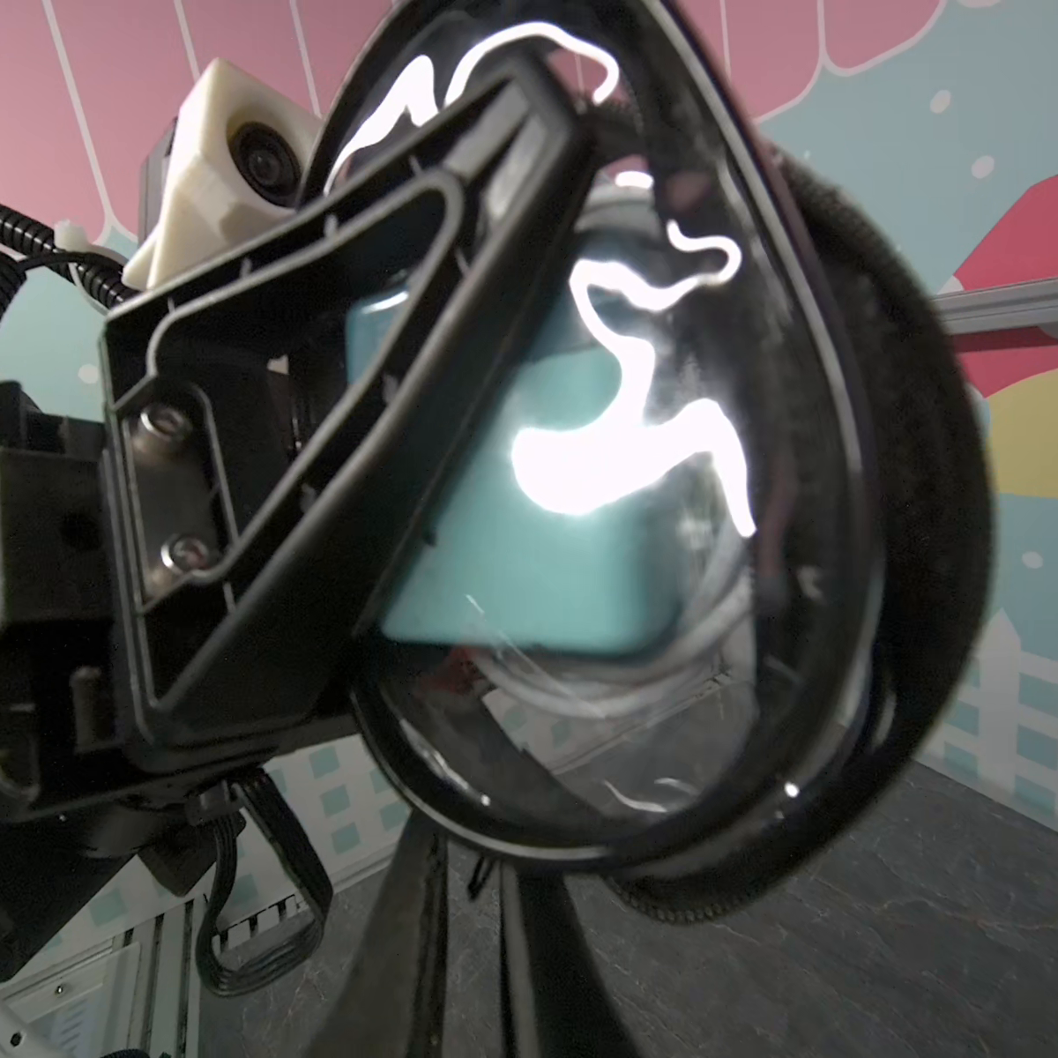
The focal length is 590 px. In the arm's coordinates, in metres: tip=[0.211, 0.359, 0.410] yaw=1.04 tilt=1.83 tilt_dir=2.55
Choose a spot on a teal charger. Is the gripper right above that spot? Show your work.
Teal charger: at (529, 549)
Spot straight below the gripper: (467, 850)
Offset right in the picture ≈ 0.017 m
Offset up in the picture ≈ -0.017 m (measured parallel to the ground, though from here the point appears above the landing spot)
Picture right, in the arm's axes = (cos(yaw), sin(yaw)) = (cos(1.04), sin(1.04)) = (0.506, 0.862)
Picture up, in the arm's axes = (-sin(yaw), cos(yaw)) = (-0.862, 0.506)
Move = offset right × picture right + offset up × picture up = 0.017 × (0.506, 0.862) + (-0.017) × (-0.862, 0.506) = (0.023, 0.006) m
Goal = tip + move = (0.211, 0.359) + (0.023, 0.006) = (0.234, 0.365) m
Length of the move = √(0.023² + 0.006²) = 0.024 m
Lined up (within 0.02 m)? 0.024 ≥ 0.02, so no
